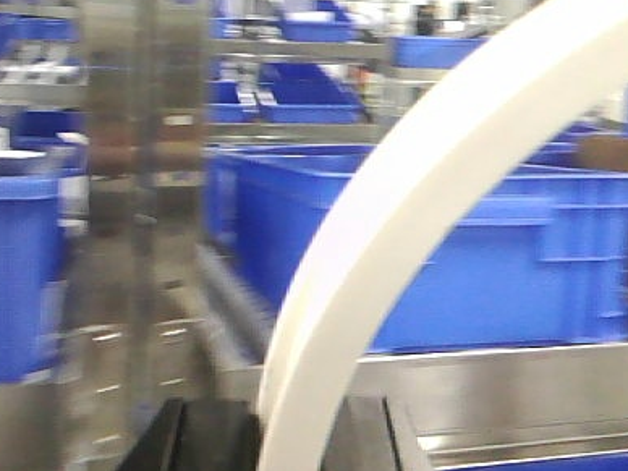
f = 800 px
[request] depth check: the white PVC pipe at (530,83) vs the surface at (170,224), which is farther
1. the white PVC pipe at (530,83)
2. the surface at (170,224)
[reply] 2
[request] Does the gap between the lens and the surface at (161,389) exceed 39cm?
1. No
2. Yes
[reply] 2
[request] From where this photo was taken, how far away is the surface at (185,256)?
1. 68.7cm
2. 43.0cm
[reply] 1
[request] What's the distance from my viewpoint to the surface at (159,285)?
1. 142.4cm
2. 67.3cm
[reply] 2
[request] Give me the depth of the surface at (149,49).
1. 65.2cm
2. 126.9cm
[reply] 1
